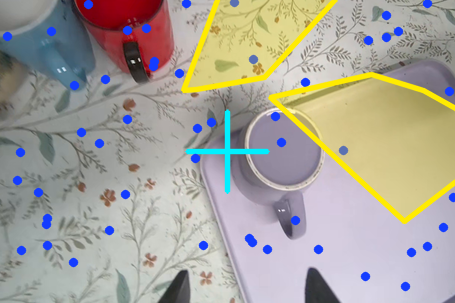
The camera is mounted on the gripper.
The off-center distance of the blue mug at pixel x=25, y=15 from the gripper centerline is 9.3 in to the left.
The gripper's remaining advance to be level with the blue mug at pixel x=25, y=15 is 9.5 in.
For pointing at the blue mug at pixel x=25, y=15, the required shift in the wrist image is up.
